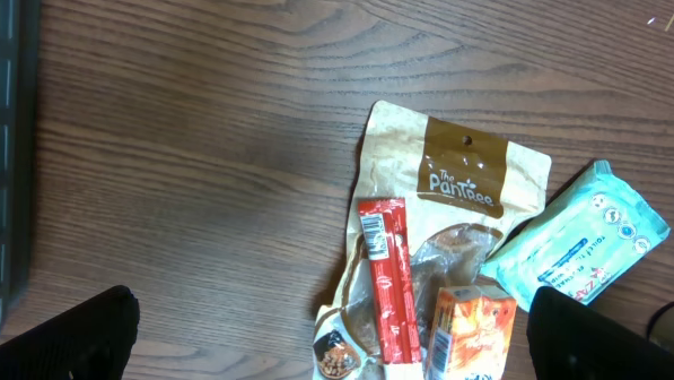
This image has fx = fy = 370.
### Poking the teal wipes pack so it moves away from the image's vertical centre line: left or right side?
left

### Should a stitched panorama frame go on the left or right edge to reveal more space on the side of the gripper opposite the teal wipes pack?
left

